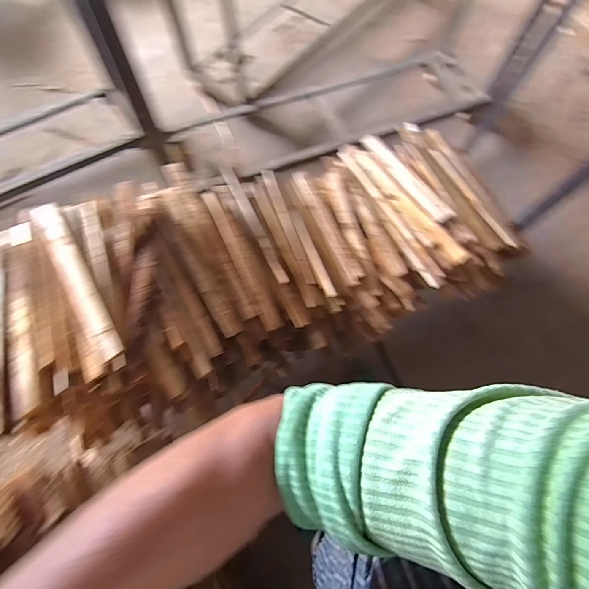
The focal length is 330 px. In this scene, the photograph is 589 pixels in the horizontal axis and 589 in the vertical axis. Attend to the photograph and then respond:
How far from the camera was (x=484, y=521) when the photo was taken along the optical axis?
0.14 meters

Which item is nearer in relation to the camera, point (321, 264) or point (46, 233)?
point (46, 233)

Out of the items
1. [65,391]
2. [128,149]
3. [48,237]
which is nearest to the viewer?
[65,391]

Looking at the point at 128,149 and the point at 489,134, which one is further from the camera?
the point at 489,134

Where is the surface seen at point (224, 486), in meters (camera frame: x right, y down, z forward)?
(-0.037, 0.101, 0.175)

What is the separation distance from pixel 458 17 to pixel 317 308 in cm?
212.2

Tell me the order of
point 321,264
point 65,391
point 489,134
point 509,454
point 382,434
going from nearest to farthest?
1. point 509,454
2. point 382,434
3. point 65,391
4. point 321,264
5. point 489,134

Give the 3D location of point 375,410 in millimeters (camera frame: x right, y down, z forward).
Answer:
(45, 65, 186)

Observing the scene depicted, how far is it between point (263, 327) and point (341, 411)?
0.79m

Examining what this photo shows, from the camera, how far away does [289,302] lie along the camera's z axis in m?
1.03

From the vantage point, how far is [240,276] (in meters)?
1.01

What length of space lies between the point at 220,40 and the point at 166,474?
2.42 metres

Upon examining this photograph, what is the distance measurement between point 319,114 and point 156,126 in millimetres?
860

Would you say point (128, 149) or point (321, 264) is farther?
point (128, 149)

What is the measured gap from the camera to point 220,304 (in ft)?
3.05

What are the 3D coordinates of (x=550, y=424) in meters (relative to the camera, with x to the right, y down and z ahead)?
(0.104, 0.053, 0.136)

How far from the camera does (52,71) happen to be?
196.5cm

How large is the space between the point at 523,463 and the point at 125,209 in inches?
41.57

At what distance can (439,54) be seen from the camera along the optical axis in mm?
2126

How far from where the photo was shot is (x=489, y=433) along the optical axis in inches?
5.80

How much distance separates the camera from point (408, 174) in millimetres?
1289

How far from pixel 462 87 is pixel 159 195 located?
1852 mm

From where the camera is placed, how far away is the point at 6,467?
3.805 feet
